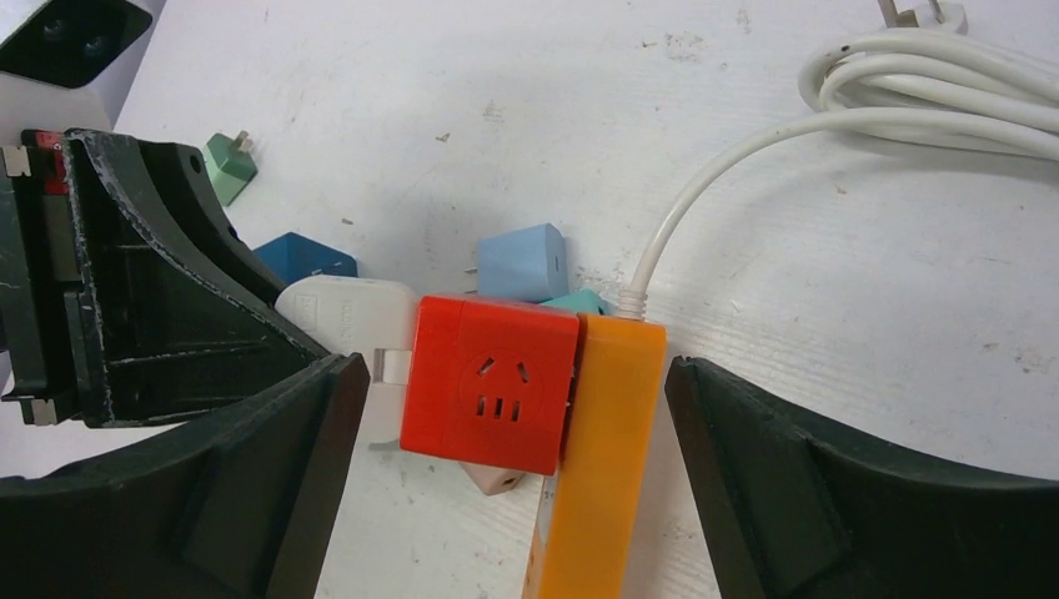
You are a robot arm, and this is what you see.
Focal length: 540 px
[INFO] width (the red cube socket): 57 mm
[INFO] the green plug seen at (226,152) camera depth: 432 mm
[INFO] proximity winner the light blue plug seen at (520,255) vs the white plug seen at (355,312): the white plug
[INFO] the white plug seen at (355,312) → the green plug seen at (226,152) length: 311 mm
